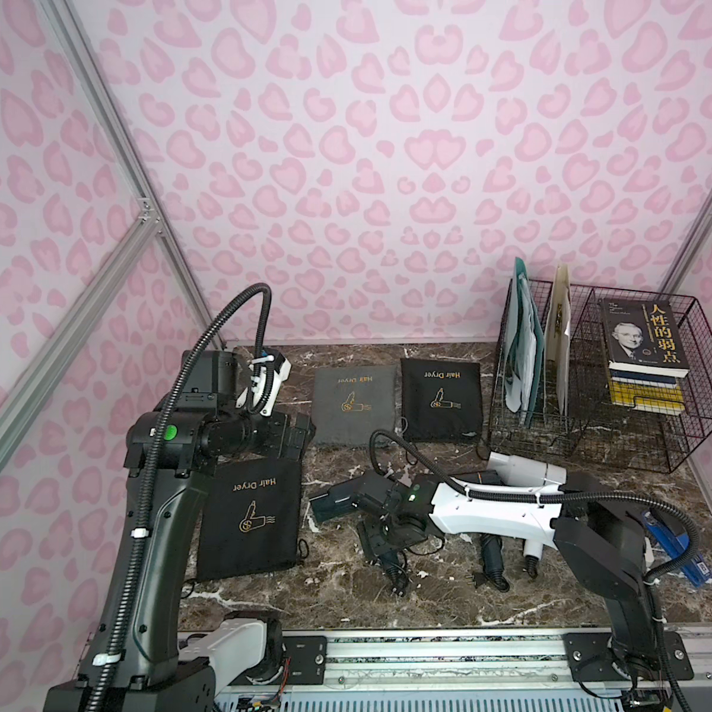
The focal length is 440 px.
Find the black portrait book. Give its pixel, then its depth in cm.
(643, 336), 93.3 cm
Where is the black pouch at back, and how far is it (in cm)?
(440, 399), 110.5 cm
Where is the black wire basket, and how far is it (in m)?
(653, 360), 0.883 m
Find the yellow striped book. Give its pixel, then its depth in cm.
(624, 385), 98.4 cm
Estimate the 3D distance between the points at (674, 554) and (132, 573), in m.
0.91
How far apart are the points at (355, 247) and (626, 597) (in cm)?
87.4
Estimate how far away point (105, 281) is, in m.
0.79
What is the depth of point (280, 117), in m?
0.85
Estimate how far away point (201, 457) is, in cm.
44.7
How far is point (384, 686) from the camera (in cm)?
73.0
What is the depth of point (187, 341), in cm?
114.2
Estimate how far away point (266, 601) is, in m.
0.82
